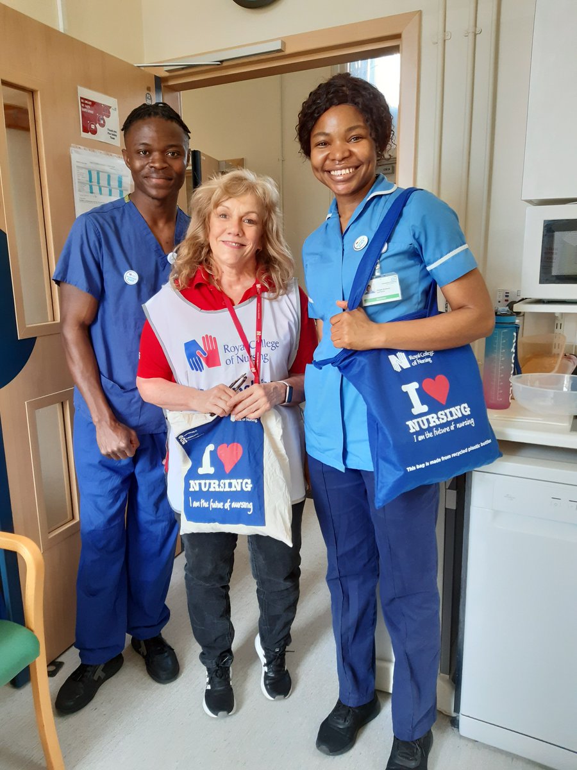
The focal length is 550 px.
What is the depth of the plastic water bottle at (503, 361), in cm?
152.1
